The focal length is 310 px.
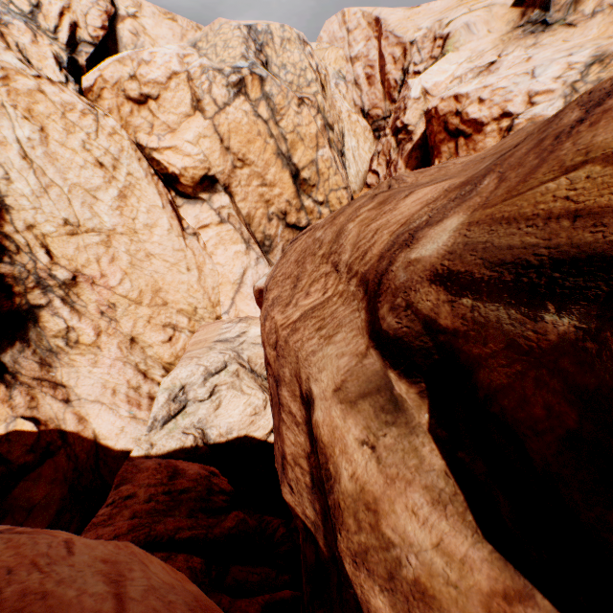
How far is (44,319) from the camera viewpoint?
15.7 metres

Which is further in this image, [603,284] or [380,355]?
[380,355]

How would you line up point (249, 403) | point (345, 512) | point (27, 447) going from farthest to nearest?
point (249, 403) > point (27, 447) > point (345, 512)

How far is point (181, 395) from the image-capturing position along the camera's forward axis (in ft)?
51.3

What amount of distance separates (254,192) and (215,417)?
60.3ft

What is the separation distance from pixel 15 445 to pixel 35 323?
6080 mm

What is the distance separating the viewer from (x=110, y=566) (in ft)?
10.8

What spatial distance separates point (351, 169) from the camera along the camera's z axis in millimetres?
35906

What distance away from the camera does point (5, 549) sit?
3.16 metres

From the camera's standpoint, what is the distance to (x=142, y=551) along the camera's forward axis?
12.7 feet

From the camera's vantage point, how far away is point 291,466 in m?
6.50

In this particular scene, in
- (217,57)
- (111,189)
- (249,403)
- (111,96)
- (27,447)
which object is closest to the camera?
(27,447)

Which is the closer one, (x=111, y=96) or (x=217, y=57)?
(x=111, y=96)

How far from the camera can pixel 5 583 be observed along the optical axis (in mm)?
2701

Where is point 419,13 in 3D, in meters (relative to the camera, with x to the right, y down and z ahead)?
(12.40, -32.25, 33.78)

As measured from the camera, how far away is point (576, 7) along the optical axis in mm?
23016

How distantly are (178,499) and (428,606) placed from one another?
34.5 ft

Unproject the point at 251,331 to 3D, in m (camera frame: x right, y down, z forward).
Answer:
(-3.26, 1.50, 18.16)

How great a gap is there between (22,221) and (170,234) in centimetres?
754

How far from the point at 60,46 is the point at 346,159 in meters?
25.7

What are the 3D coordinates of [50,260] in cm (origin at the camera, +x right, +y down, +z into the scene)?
(-1311, -238, 1568)

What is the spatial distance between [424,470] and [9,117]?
2315 cm

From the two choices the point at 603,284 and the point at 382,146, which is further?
the point at 382,146
